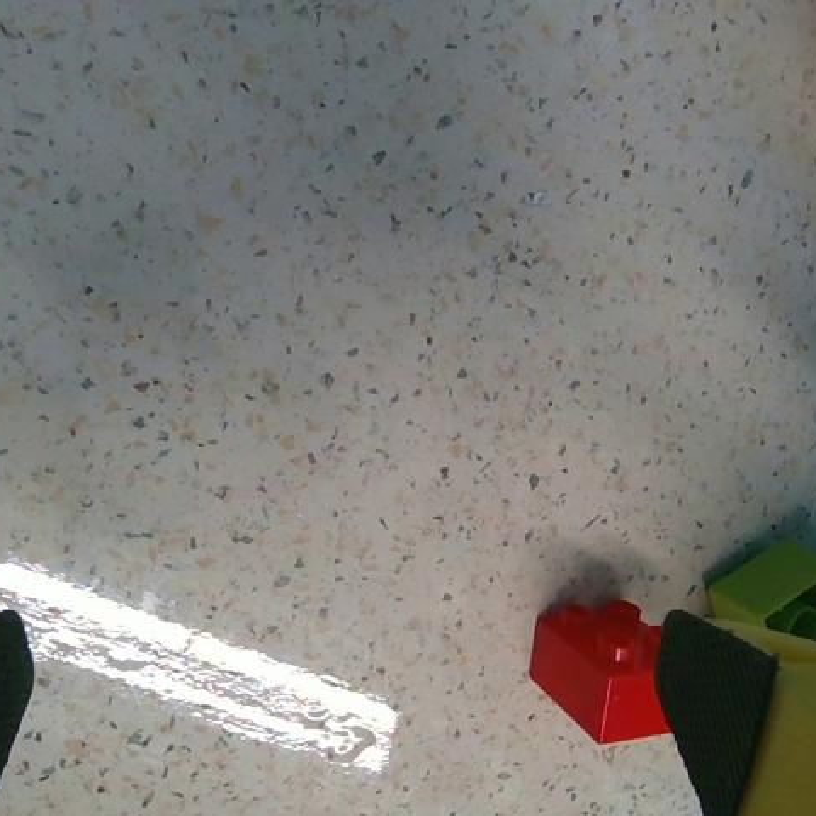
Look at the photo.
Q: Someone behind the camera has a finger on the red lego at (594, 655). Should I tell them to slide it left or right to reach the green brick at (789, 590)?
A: Right
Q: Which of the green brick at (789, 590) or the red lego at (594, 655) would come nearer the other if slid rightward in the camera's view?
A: The red lego
